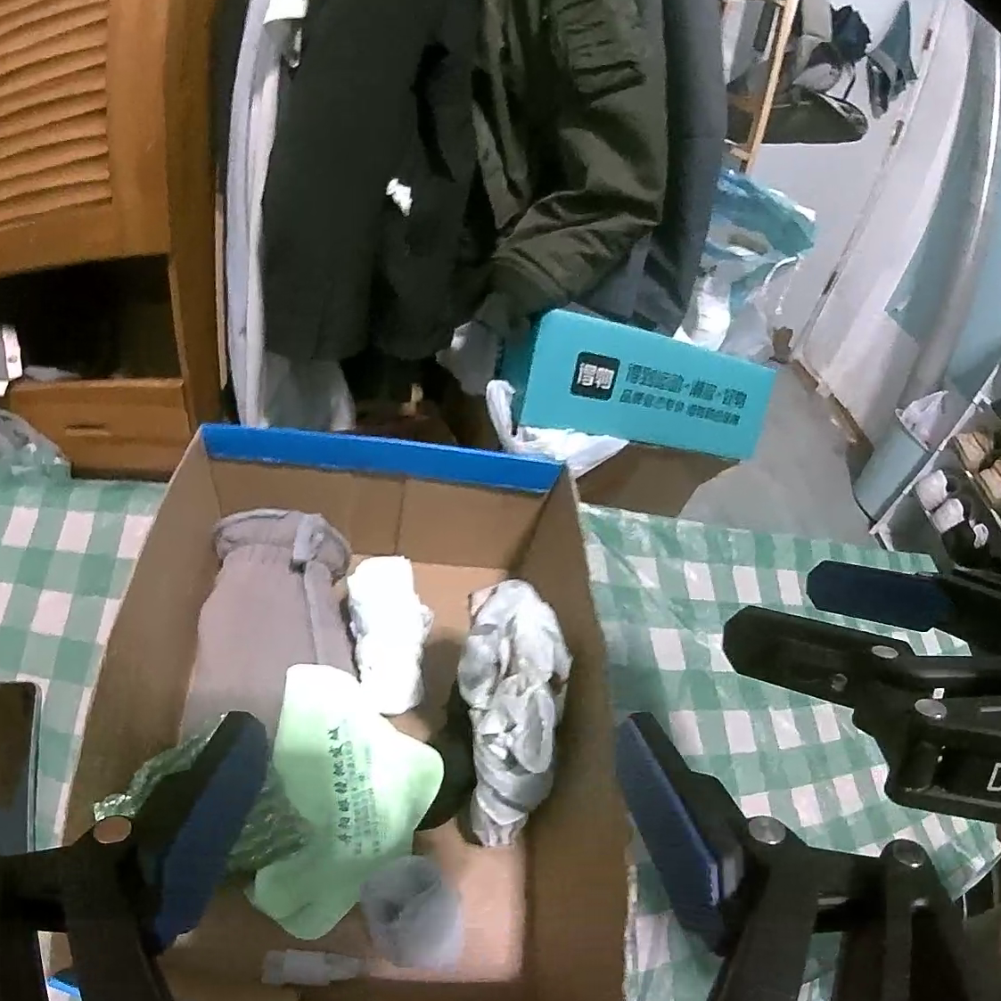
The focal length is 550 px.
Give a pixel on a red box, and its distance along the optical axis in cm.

Red box not found.

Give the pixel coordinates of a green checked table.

(709, 613)

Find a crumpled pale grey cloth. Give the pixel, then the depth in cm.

(513, 685), 23.8 centimetres

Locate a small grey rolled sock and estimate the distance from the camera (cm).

(411, 898), 24.7 centimetres

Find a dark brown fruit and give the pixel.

Not found.

